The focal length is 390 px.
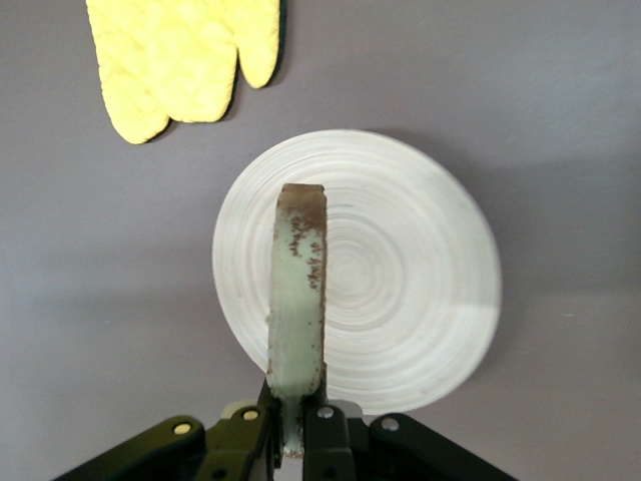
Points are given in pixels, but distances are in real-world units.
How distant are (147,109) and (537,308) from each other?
480 millimetres

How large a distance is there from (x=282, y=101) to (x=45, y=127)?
37.6 cm

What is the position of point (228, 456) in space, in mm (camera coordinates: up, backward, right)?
(-51, -91, -22)

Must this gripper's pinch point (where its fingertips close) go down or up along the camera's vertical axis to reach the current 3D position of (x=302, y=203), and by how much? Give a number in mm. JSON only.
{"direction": "up", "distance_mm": 72}

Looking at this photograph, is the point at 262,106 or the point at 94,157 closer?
the point at 262,106

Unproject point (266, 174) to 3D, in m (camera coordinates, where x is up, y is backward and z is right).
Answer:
(0.069, -0.398, -0.057)

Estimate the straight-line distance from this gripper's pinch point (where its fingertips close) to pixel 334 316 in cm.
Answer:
27.5

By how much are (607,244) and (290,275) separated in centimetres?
33.8

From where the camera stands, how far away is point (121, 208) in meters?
0.532

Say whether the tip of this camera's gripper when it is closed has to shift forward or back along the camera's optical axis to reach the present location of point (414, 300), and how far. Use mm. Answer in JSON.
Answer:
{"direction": "forward", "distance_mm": 229}

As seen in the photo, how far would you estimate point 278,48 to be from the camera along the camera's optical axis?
0.393 metres

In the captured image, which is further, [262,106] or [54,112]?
[54,112]

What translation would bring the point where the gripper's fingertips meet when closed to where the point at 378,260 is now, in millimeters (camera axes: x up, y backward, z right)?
(41, -240, 68)

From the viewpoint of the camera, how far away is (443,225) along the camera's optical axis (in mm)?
356

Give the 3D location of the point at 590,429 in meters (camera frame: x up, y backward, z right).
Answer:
(-0.186, -0.380, 0.265)

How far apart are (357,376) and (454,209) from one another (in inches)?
8.34

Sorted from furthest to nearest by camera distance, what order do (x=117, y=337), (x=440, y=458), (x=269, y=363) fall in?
(x=117, y=337) > (x=269, y=363) > (x=440, y=458)

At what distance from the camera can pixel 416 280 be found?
1.271 feet

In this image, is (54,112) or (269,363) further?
(54,112)

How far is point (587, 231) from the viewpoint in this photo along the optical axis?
0.341 meters

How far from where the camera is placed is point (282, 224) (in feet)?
0.408

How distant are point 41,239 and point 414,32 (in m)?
0.616

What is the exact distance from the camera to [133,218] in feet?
1.734

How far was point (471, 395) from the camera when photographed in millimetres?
418

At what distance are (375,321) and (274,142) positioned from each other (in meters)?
0.224

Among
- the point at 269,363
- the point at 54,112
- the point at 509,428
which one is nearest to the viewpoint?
the point at 269,363

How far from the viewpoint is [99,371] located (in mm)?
634
